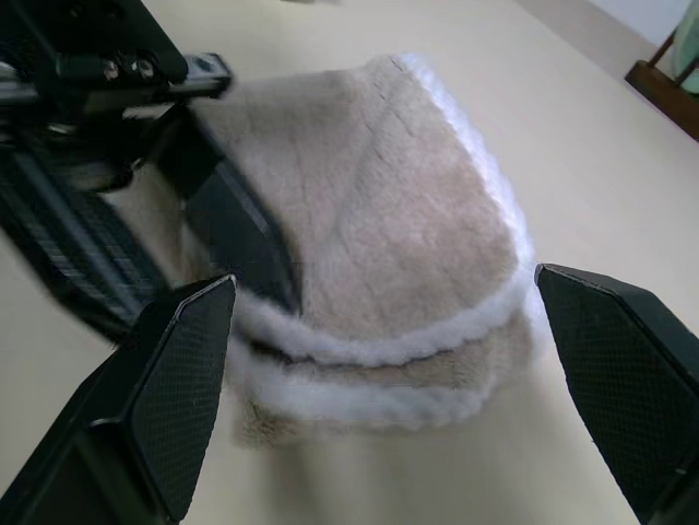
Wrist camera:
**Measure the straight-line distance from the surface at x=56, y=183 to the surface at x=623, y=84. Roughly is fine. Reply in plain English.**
It's about 52 cm.

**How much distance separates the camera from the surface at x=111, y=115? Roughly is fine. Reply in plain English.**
Looks like 11 cm.

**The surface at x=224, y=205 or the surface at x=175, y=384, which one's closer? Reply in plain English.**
That would be the surface at x=175, y=384.

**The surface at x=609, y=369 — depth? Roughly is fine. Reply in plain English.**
I'd say 8 cm.

